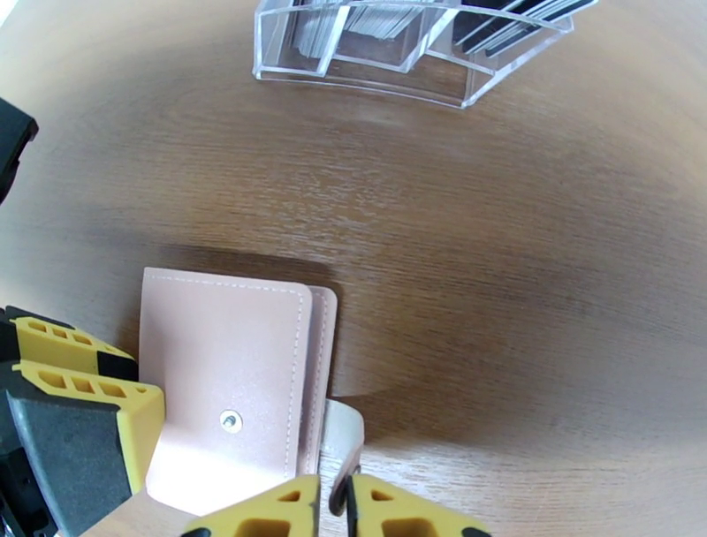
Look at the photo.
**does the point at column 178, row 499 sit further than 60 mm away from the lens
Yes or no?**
Yes.

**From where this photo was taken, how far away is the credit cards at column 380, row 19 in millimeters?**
100

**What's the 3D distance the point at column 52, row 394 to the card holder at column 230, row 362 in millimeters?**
67

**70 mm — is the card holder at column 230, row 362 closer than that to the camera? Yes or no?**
No.

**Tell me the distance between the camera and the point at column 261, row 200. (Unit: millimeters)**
143

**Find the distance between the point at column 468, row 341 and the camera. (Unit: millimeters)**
133

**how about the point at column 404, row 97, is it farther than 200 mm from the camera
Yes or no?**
No.

